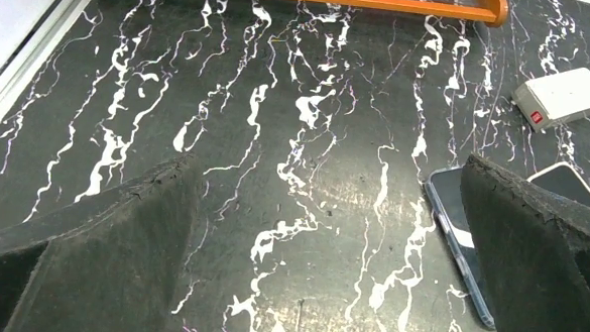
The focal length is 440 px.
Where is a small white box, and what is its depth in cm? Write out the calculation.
Position in the image: (563, 98)
Endpoints: (555, 73), (570, 121)
Apparent size = √((570 − 555)² + (121 − 73)²) = 50 px
Physical size ≈ 6.2 cm
Distance = focal length × physical size ÷ apparent size = 440 × 6.2 ÷ 50 = 54.6 cm
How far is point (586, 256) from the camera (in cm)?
7.5
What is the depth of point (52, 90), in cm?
40.0
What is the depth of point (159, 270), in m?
0.12
